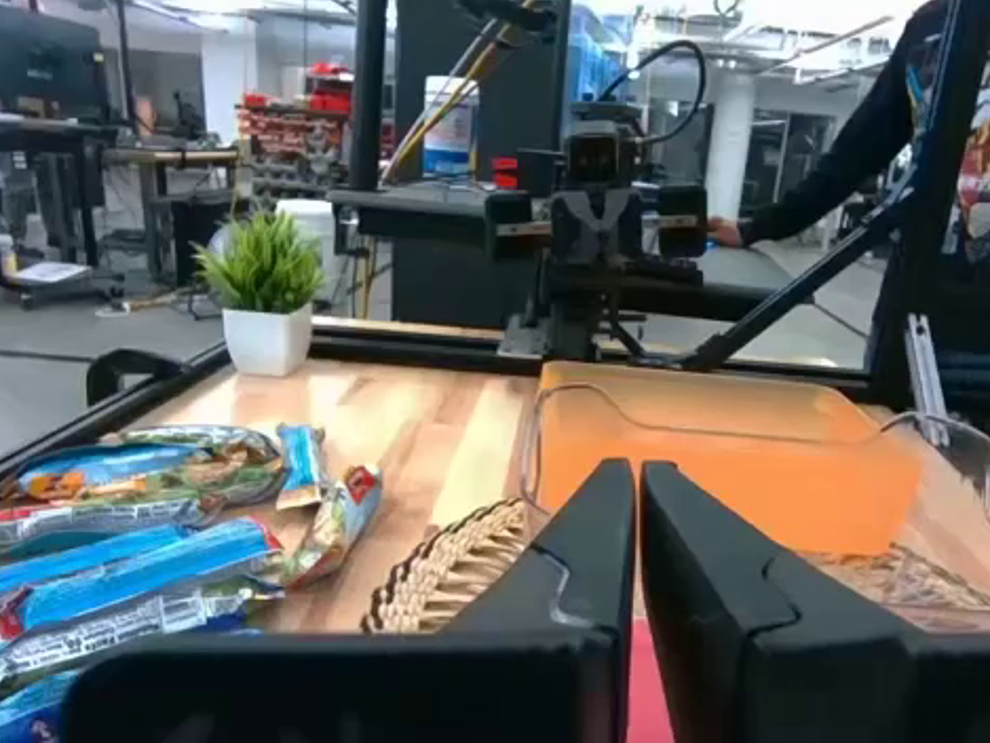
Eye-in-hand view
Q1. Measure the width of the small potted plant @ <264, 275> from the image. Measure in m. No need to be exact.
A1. approx. 0.11 meters

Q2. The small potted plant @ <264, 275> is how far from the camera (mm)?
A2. approx. 769 millimeters

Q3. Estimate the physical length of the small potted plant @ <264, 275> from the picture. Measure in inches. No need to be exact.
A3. approx. 7 inches

